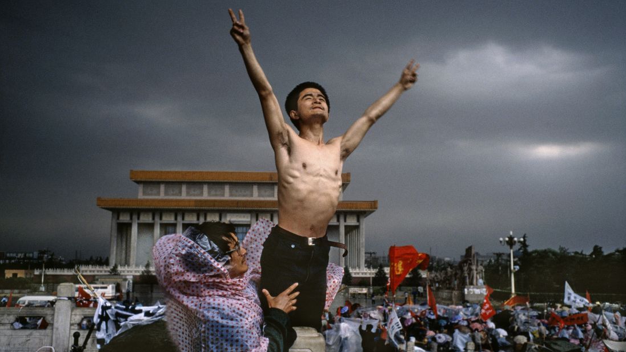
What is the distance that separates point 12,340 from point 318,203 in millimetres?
10320

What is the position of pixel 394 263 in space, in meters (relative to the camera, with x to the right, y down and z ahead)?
(1.32, 1.42, 8.32)

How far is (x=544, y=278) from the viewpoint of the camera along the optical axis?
3031 centimetres

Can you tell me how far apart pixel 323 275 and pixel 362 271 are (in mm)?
45500

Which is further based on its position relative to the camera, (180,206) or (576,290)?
(180,206)

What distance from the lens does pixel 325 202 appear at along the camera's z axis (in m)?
2.42

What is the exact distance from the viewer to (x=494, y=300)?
27.2 meters

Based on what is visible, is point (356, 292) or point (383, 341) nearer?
point (383, 341)

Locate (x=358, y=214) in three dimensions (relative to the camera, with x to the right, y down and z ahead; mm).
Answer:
(4749, 3984, 52904)

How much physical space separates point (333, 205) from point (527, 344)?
7.49m

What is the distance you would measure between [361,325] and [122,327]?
262 inches

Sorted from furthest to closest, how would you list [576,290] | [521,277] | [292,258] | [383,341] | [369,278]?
[369,278], [521,277], [576,290], [383,341], [292,258]

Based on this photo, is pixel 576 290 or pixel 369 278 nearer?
pixel 576 290

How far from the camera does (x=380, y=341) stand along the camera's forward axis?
8.85 metres

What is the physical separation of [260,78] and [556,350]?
26.1ft

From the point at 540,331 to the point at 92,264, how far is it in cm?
4693

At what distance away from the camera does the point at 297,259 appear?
7.61ft

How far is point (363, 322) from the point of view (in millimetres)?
10515

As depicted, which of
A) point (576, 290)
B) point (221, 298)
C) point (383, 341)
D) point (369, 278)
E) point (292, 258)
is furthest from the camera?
point (369, 278)

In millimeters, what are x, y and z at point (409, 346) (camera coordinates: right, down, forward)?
(1318, 2322, 6972)

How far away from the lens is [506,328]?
12.6m

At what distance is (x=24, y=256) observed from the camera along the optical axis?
45.6m

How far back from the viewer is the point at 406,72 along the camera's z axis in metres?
2.84
